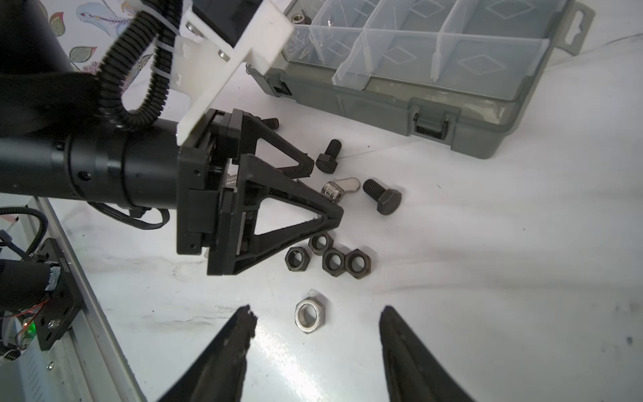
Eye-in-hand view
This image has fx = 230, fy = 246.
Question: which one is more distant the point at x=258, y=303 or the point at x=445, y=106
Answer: The point at x=258, y=303

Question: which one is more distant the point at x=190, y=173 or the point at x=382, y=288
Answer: The point at x=382, y=288

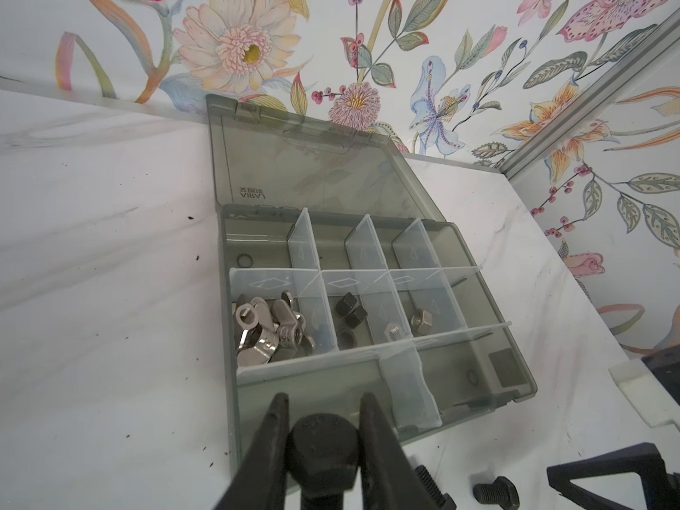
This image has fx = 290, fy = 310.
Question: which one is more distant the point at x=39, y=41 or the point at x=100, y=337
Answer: The point at x=39, y=41

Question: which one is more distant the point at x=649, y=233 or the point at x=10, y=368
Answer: The point at x=649, y=233

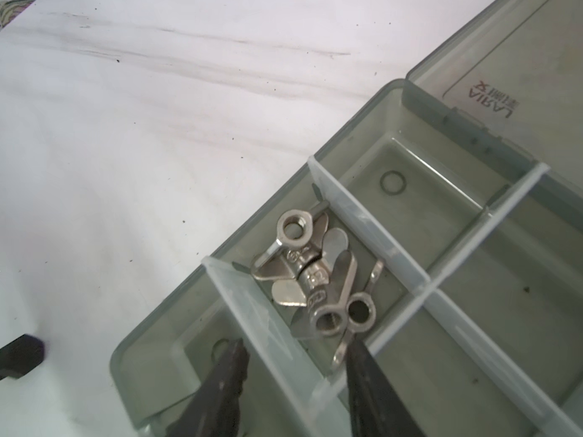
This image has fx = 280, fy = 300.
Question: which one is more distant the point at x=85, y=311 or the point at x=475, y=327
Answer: The point at x=85, y=311

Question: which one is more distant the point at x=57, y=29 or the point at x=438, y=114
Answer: The point at x=57, y=29

